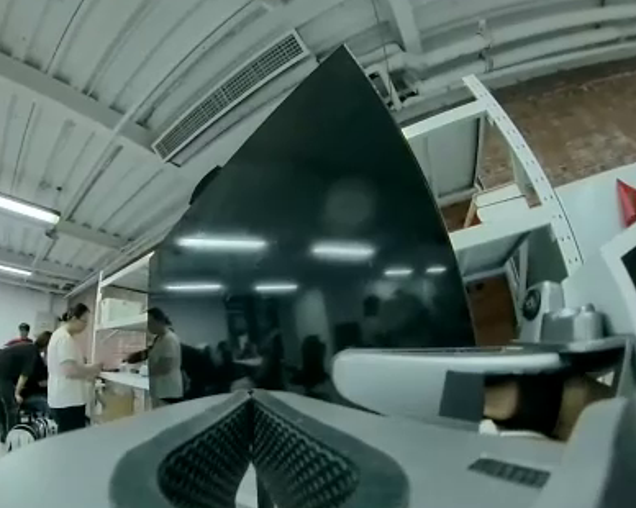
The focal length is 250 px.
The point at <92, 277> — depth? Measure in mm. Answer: It's roughly 3283mm from the lens.
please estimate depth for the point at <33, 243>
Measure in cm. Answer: 230.2cm, roughly.
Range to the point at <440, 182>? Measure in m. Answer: Somewhere near 1.091m.
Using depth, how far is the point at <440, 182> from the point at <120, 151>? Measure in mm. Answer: ~2296mm
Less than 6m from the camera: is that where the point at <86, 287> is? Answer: Yes
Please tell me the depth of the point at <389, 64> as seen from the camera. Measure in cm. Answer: The depth is 122.7cm.
